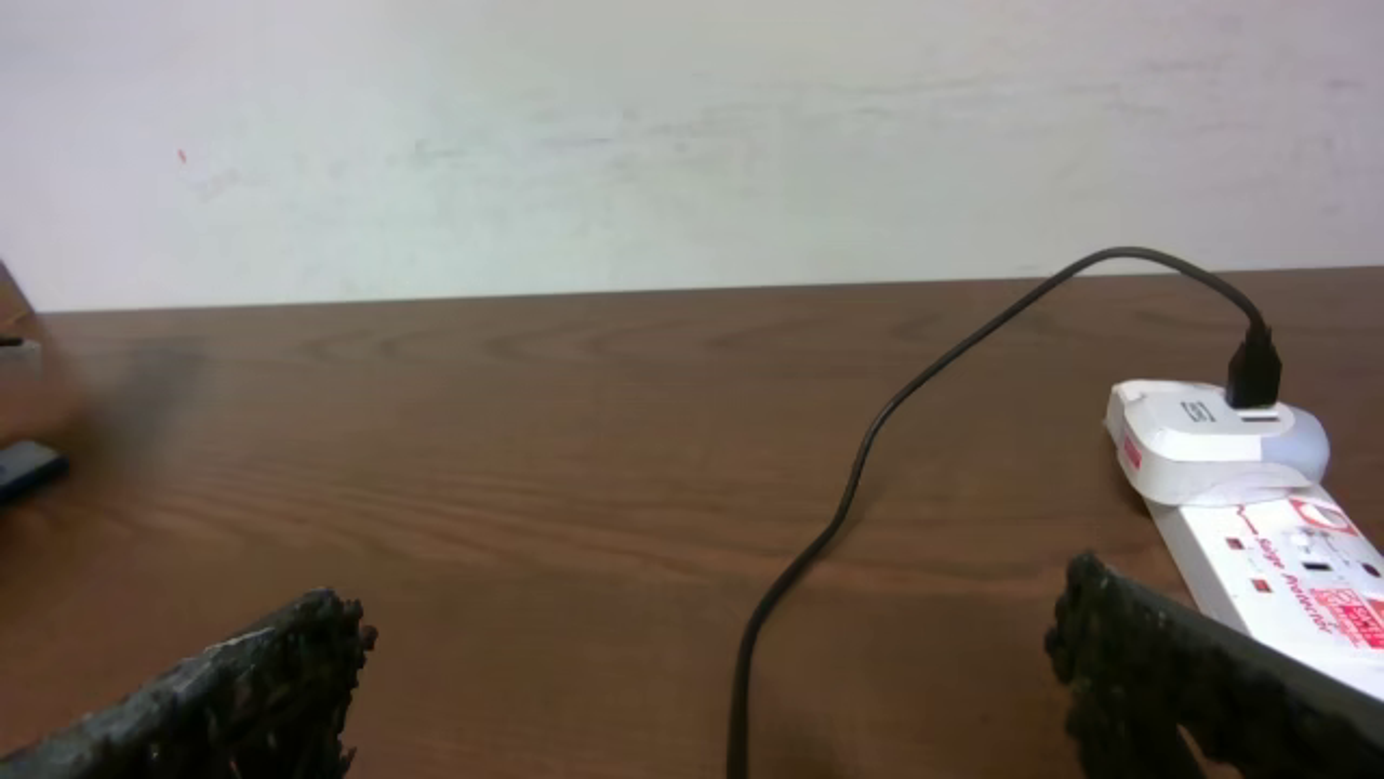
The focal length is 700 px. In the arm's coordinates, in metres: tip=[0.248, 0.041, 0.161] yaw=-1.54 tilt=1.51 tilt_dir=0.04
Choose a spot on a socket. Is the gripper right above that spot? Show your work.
Socket: at (1274, 531)
Going straight down, the gripper lands: below the image
Error right in the image ≈ 0.218 m
Error up in the image ≈ 0.153 m
Image right, in the arm's axes = (cos(yaw), sin(yaw)) = (cos(-1.54), sin(-1.54)) = (0.031, -1.000)
Image up, in the arm's axes = (-sin(yaw), cos(yaw)) = (1.000, 0.031)
Move = error right * image right + error up * image up = 0.218 * (0.031, -1.000) + 0.153 * (1.000, 0.031) = (0.160, -0.213) m
Goal = tip + move = (0.248, 0.041) + (0.160, -0.213) = (0.408, -0.172) m
Length of the move = sqrt(0.160^2 + (-0.213)^2) = 0.266 m
Lined up (within 0.02 m)? 0.266 >= 0.02, so no
